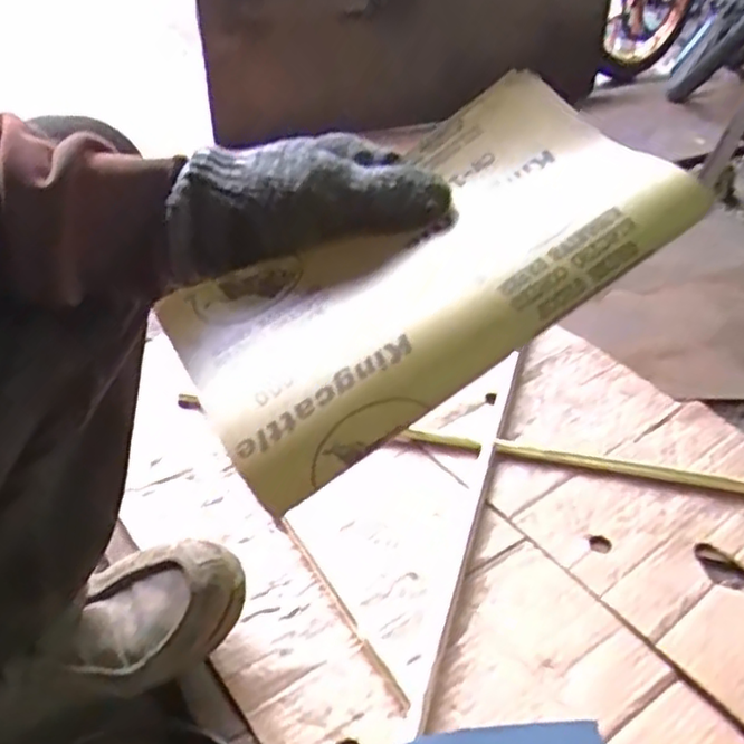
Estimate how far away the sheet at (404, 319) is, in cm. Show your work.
Edge pixels: (246, 483), (689, 172)
Physical span ≈ 25.7 cm
Span in the image = √((689 - 246)² + (483 - 172)²) = 541 px
Focal length ≈ 740 px
Distance = focal length × physical span / span in the image = 740 × 25.7 / 541 = 35.2 cm
